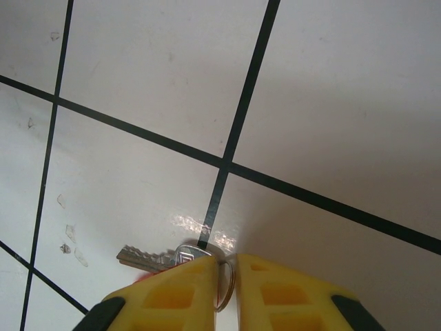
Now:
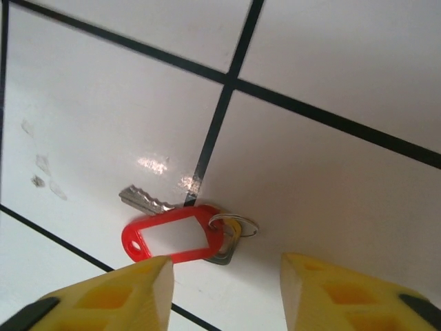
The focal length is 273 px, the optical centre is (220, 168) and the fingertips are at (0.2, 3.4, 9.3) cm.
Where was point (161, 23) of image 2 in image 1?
[168, 117]
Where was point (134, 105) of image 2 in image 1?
[147, 183]
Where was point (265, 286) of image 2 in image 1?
out of view
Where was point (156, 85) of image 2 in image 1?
[164, 167]
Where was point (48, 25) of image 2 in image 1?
[83, 119]
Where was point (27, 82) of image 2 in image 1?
[63, 164]
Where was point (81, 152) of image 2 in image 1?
[101, 223]
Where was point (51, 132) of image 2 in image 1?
[79, 205]
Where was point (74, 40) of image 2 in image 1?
[100, 130]
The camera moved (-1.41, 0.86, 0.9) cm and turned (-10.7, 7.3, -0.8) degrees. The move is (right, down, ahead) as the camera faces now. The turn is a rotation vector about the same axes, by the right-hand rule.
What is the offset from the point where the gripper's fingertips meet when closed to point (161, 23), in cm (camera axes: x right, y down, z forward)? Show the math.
In image 1: (168, 117)
Lens distortion: small
Without the rotation = (168, 117) rotated by (10.7, -7.3, 0.8) degrees = (128, 58)
Disparity in y = 58 − 23 = 35 px
Pixels from centre = 58 − 168 = -110 px
Depth = (focal length × move down − pixels from centre × move ahead) ÷ disparity = (273 × 0.86 − (-110) × 0.9) ÷ 35 = (234.78 − (-99)) ÷ 35 = 333.78 ÷ 35 = 9.5 cm
Right of the camera = (x − centre x) × depth ÷ focal length = (161 − 220) × 9.5 ÷ 273 = -2.1 cm
Down from the camera = (y − centre y) × depth ÷ focal length = (23 − 168) × 9.5 ÷ 273 = -5.0 cm
From the fingertips = (right, down, depth) − fingertips = (-2.1, -5.0, 9.5) − (0.2, 3.4, 9.3) = (-2.3, -8.4, 0.2) cm
If I closed now, would that point be between the fingertips? no
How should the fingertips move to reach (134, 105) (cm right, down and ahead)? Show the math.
In image 1: (147, 183)
Lens distortion: small
Without the rotation = (147, 183) rotated by (10.7, -7.3, 0.8) degrees = (108, 130)
Disparity in x = 108 − 134 = -26 px
Pixels from centre = 108 − 220 = -112 px
Depth = (focal length × move right − pixels from centre × move ahead) ÷ disparity = (273 × (-1.41) − (-112) × 0.9) ÷ (-26) = (-384.93 − (-100.8)) ÷ (-26) = -284.13 ÷ (-26) = 10.9 cm
Right of the camera = (x − centre x) × depth ÷ focal length = (134 − 220) × 10.9 ÷ 273 = -3.4 cm
Down from the camera = (y − centre y) × depth ÷ focal length = (105 − 168) × 10.9 ÷ 273 = -2.5 cm
From the fingertips = (right, down, depth) − fingertips = (-3.4, -2.5, 10.9) − (0.2, 3.4, 9.3) = (-3.6, -5.9, 1.6) cm
If I closed now, would that point be between the fingertips? no
